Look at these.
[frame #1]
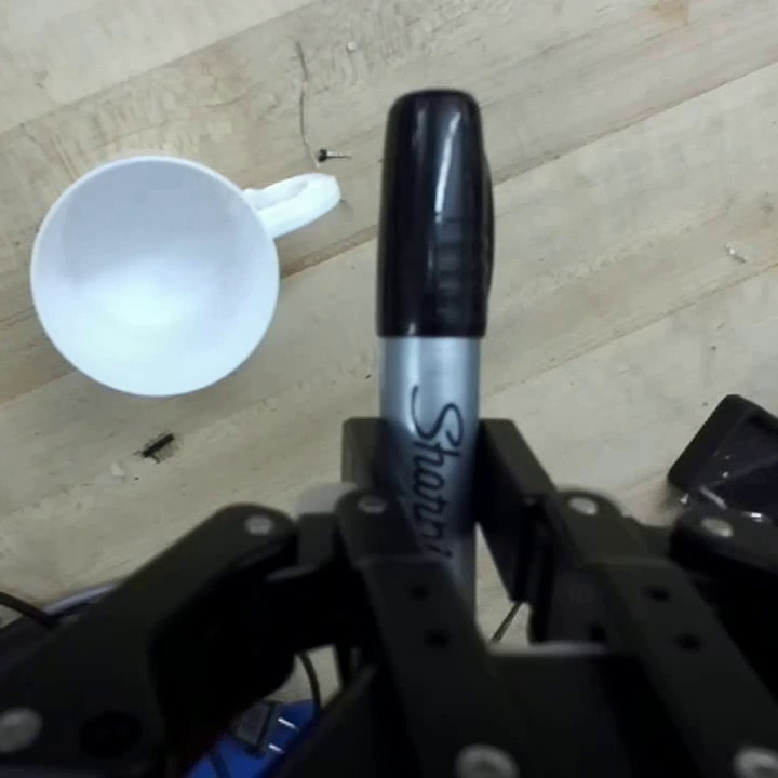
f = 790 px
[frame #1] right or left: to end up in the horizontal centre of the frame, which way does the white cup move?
right
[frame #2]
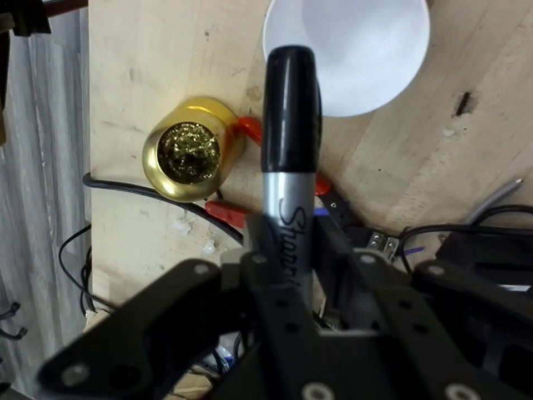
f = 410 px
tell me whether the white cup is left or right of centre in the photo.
right
